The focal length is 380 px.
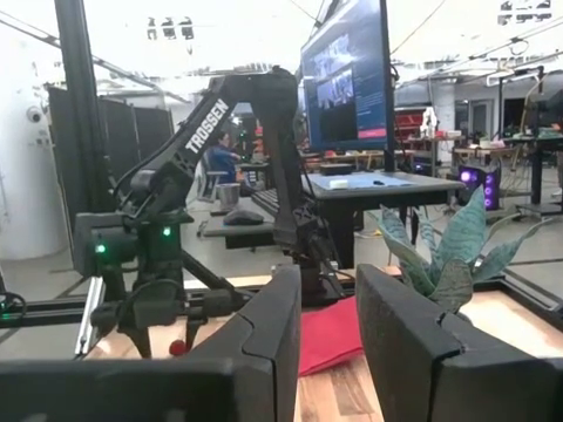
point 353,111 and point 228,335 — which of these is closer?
point 228,335

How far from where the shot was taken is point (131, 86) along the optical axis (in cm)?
471.2

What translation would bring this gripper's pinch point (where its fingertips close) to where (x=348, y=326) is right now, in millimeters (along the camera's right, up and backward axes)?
(87, -152, -450)

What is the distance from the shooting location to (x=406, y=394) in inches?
2.82

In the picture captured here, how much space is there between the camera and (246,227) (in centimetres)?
109.2

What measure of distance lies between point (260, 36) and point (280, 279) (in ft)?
16.342

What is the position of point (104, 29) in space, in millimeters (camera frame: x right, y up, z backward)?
(-1988, 2045, -4325)

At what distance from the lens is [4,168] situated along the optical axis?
3.670 metres

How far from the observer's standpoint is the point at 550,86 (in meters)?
4.912

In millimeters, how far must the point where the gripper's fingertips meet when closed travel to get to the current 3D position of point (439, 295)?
378

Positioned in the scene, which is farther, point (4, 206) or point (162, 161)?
point (4, 206)

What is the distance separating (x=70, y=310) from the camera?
0.727 meters

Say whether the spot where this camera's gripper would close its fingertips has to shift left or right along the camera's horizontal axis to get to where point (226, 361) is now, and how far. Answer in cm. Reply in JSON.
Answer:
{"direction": "left", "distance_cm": 1.9}

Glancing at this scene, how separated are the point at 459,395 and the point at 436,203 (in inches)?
46.78

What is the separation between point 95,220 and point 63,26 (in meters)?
0.363

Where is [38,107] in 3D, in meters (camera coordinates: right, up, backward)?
(-2.420, 1.034, -3.829)

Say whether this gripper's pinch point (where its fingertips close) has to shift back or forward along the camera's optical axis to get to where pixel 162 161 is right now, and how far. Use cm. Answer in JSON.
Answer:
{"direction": "forward", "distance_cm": 38.8}

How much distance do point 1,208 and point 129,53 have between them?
7.146 feet

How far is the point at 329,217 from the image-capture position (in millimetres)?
1082

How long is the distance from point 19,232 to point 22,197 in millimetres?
352

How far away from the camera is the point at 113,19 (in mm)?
4309

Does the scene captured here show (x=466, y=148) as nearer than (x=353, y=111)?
No

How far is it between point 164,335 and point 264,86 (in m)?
0.435

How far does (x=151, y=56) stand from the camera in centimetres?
453.0

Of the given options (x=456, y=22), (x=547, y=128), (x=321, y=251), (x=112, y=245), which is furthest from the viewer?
(x=456, y=22)

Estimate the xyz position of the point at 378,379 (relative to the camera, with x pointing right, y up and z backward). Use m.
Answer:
(0.023, -0.039, -0.087)

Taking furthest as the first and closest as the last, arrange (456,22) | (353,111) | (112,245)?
(456,22) → (353,111) → (112,245)
